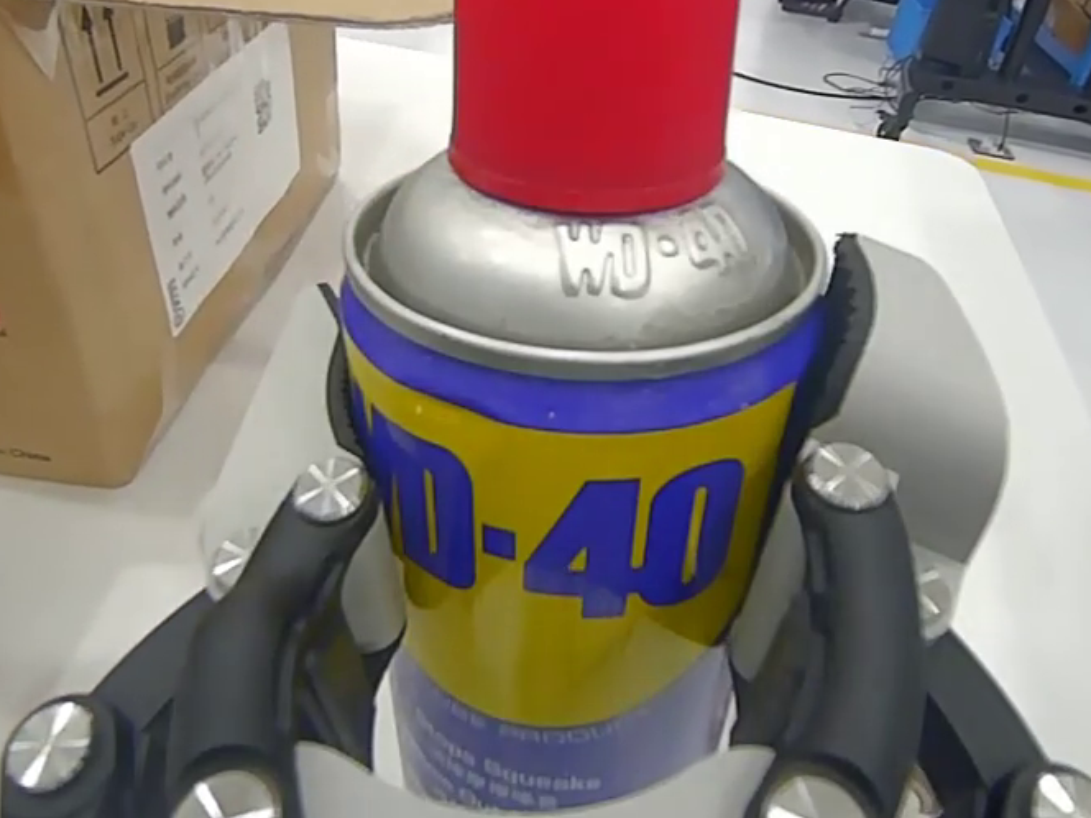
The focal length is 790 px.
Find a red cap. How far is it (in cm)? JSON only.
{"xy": [593, 43], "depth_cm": 8.1}
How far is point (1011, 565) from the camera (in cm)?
26.2
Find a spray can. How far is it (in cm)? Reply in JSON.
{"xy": [579, 321], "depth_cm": 8.3}
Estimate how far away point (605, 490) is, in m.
0.088
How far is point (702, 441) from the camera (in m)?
0.088
